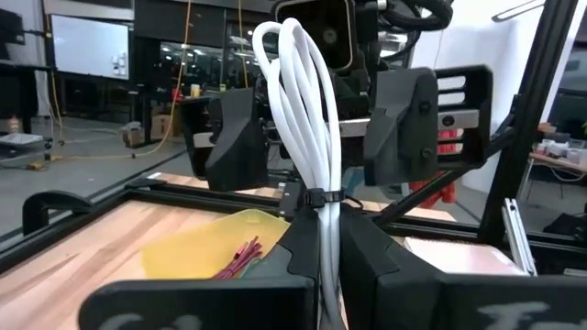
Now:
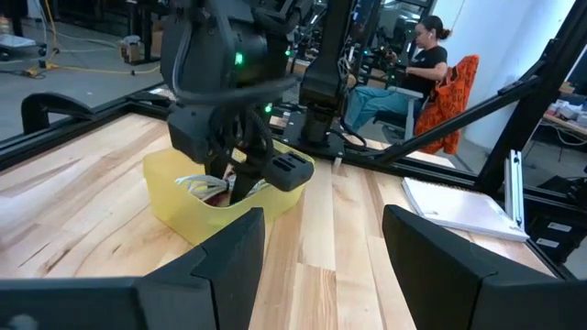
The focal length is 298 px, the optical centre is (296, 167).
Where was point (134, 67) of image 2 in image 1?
[134, 150]
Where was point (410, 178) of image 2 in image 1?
[411, 237]
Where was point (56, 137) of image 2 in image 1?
[54, 235]
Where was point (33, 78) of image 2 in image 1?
[37, 171]
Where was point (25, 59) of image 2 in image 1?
[31, 153]
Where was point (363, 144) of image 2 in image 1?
[360, 206]
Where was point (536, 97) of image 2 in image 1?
[515, 148]
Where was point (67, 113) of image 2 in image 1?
[67, 208]
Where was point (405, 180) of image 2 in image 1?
[406, 240]
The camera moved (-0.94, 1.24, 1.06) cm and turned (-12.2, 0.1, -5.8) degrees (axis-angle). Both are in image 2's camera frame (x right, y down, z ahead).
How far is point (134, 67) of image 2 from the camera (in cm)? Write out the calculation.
Match in image 1: (134, 150)
Lens distortion: small
Without the rotation = (134, 150) rotated by (12.2, -0.1, 5.8) degrees = (132, 67)
Shift in x = 132 - 134 = -2 px, too small to triangulate
Estimated depth ≈ 369.4 cm
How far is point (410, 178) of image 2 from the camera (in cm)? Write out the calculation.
Match in image 1: (411, 237)
Lens distortion: small
Without the rotation = (411, 237) rotated by (12.2, -0.1, 5.8) degrees = (403, 183)
Shift in x = 403 - 410 = -7 px, too small to triangulate
Estimated depth ≈ 58.2 cm
